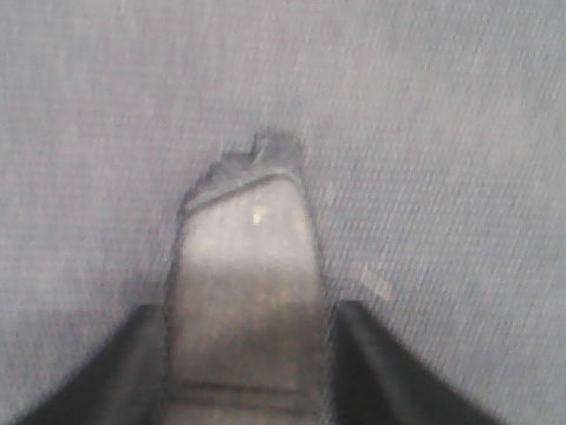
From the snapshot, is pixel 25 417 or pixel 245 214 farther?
pixel 245 214

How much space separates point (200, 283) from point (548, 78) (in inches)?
4.40

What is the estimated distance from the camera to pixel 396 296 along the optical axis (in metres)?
0.163

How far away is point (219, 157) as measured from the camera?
15.5 cm

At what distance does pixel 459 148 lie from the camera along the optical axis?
0.165 m

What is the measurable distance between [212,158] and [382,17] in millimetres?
60

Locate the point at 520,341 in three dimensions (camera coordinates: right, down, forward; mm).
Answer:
(66, 36, 169)

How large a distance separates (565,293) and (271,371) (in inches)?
3.48

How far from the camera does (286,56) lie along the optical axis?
0.157m

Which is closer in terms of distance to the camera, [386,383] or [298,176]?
[386,383]

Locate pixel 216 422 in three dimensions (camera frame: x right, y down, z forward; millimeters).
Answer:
(-16, 50, 141)

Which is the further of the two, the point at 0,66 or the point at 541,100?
the point at 541,100

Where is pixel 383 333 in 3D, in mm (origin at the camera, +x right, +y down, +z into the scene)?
(18, 21, 106)

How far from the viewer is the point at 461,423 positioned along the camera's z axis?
0.079 m

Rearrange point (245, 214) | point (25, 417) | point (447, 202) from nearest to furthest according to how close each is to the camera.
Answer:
point (25, 417)
point (245, 214)
point (447, 202)

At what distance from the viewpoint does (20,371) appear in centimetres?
15.1

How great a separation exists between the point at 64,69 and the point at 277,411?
10.2 cm

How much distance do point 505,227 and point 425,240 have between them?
2.3cm

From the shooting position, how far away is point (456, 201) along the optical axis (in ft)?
0.543

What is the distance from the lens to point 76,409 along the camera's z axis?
3.06 inches

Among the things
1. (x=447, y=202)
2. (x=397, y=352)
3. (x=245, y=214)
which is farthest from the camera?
(x=447, y=202)

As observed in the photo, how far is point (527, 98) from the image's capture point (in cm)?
16.7

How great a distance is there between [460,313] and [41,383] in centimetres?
11.4
